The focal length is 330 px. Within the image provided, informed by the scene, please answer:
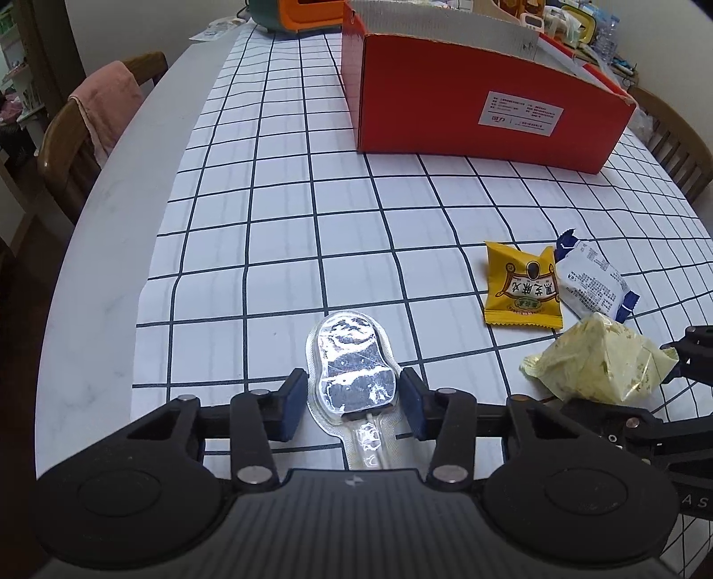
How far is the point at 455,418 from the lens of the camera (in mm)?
84

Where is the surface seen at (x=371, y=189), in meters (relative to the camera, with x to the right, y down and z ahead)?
(0.015, -0.083, 0.249)

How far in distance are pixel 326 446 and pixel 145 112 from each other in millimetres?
457

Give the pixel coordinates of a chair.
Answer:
(677, 138)

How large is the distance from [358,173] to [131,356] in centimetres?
21.5

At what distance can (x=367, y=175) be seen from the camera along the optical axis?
10.14 inches

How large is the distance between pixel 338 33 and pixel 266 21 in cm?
14.1

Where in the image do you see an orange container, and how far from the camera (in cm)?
[303, 14], 43.4 cm

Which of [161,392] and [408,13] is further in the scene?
[408,13]

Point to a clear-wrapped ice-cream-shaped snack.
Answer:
(351,364)

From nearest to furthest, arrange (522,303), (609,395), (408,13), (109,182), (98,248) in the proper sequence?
(609,395) < (522,303) < (98,248) < (109,182) < (408,13)

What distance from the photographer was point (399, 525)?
46mm

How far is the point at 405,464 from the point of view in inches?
5.88

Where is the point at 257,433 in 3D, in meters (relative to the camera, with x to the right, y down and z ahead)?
(-0.024, 0.034, 0.077)

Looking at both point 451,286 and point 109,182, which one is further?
point 109,182

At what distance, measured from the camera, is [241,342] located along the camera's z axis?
0.180 m

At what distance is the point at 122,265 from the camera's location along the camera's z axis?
20.6 cm

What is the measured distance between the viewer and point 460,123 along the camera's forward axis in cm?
24.5

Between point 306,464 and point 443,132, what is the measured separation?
0.266 m

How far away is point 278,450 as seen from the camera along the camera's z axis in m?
0.151
